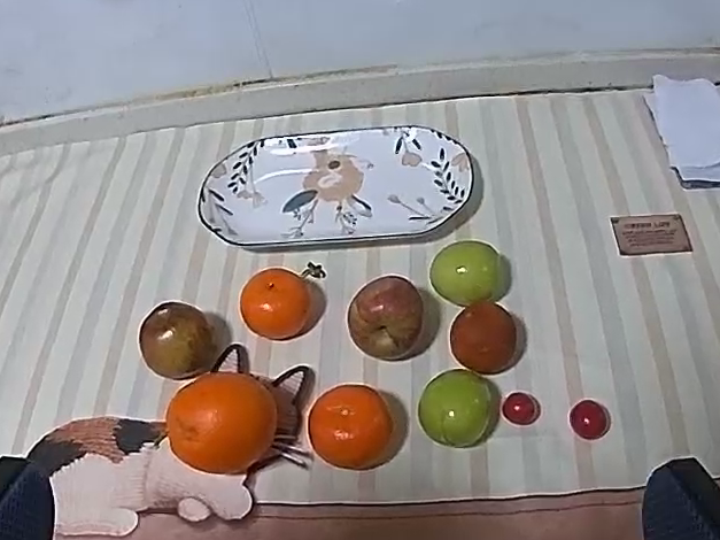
Query: From the viewpoint of someone standing in front of the camera but facing toward the lens, on which side, right or left, does the small brown square seen at (636,233) sit relative to the orange seen at (222,421)?
Result: left
Query: If the orange seen at (222,421) and the small brown square seen at (636,233) were packed into a tray keeping their left-to-right order from the photo, which end would the orange seen at (222,421) go in, right or left?
Result: left
